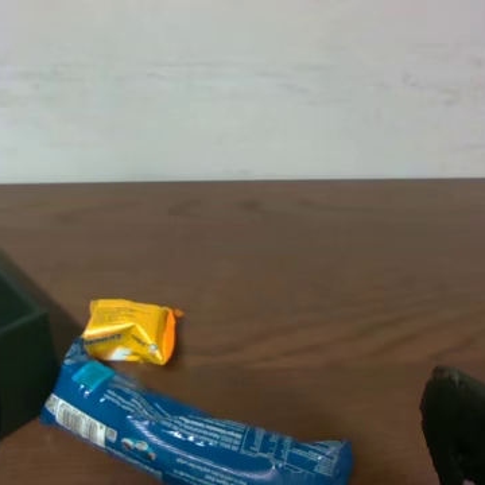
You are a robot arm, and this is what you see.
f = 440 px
max dimension of the yellow packet at column 128, row 334 (inches):
2.4
the yellow packet at column 128, row 334 aperture needed (inches):
1.7
closest between the yellow packet at column 128, row 334 and the blue packet at column 191, row 449:
blue packet
